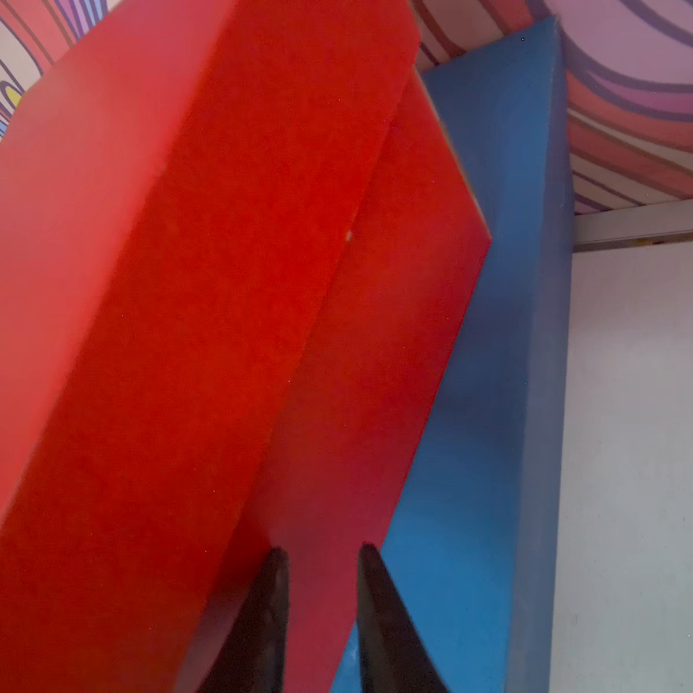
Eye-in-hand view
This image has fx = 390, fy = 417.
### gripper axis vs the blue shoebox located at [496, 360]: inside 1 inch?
No.

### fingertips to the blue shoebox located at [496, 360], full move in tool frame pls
Right by 0.061 m / up by 0.021 m / forward by 0.062 m.

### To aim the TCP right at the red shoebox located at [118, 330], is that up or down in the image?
Up.

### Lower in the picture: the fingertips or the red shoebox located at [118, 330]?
The fingertips.

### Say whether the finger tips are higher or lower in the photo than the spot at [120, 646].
Higher.

